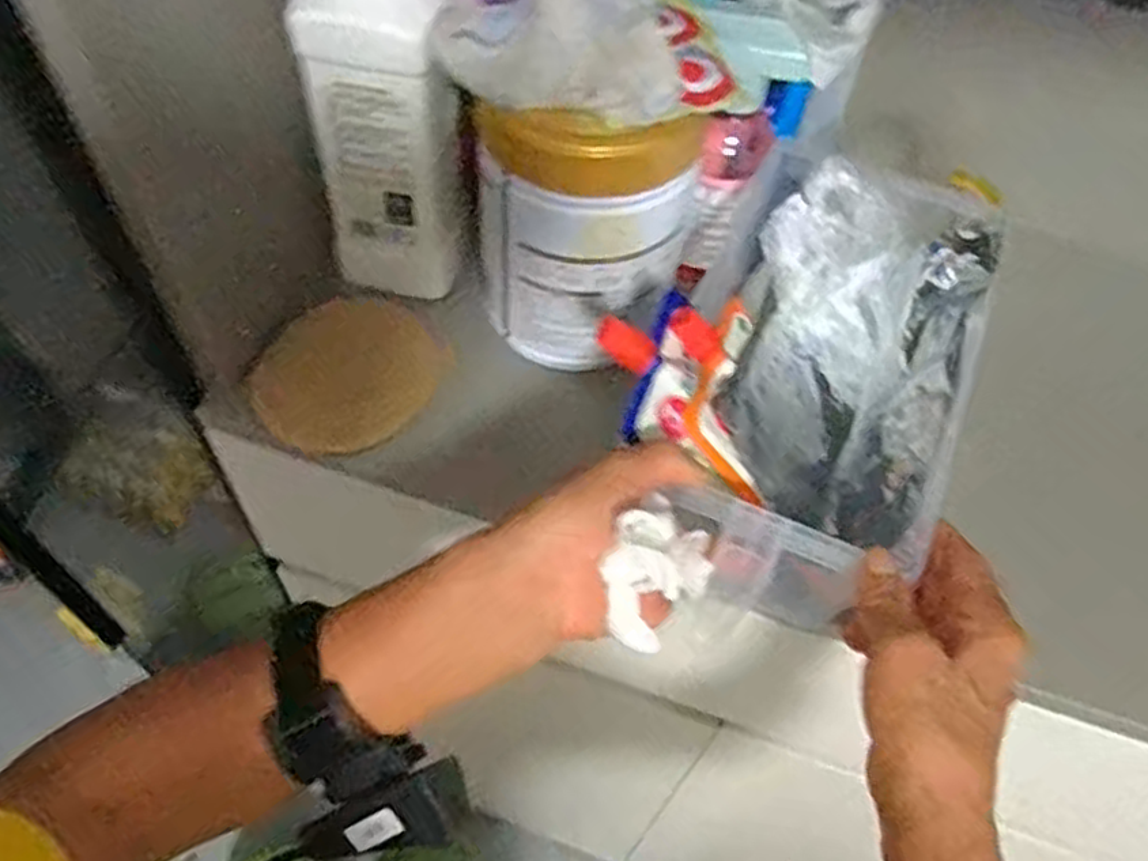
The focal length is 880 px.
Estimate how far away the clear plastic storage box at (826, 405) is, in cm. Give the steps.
Edge pixels: (826, 157), (826, 635)
Real size ≈ 26.4 cm
Size in the image = 635 − 157 = 478 px
Distance = focal length × real size / size in the image = 880 × 26.4 / 478 = 48.6 cm
